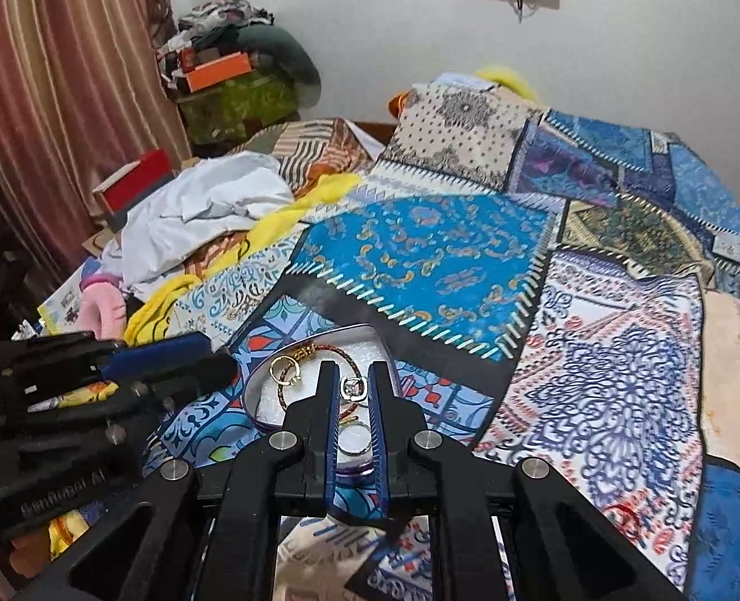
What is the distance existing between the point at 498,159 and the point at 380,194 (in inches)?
8.23

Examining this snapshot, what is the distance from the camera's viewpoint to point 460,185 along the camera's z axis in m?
0.52

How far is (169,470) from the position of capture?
62 mm

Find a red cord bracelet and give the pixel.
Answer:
(327, 347)

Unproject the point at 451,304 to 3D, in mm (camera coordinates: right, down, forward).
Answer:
(67, 3, 282)

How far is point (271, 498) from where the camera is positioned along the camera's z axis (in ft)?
0.20

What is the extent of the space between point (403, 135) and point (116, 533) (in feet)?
2.12

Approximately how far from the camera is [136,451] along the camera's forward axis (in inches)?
3.28

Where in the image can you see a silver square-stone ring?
[353, 387]

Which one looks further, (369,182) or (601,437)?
(369,182)

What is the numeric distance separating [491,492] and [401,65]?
63.68 inches

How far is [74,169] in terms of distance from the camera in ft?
3.59

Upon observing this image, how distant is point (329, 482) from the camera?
0.07 meters

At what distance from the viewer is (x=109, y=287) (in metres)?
0.54

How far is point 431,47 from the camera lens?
1150 mm

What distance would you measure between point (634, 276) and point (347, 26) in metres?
1.56

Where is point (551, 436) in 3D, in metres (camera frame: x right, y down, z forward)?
(0.099, 0.074, 0.160)

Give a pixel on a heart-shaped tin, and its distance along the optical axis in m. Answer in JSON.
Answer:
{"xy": [257, 382], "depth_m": 0.213}

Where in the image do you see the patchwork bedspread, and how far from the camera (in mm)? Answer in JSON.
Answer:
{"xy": [610, 365], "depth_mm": 183}

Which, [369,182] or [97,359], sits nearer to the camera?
[97,359]

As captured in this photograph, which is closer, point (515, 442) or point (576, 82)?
point (515, 442)
